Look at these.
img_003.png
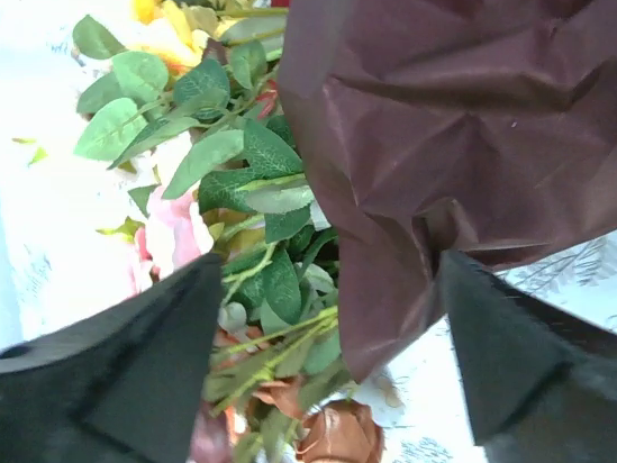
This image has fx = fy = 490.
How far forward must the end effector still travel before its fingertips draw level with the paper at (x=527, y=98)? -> 47mm ahead.
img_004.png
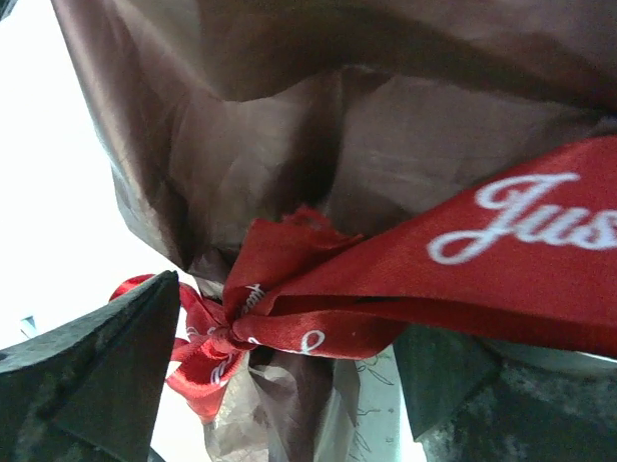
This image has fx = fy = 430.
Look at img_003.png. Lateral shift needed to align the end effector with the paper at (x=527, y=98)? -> 64mm right, more or less.
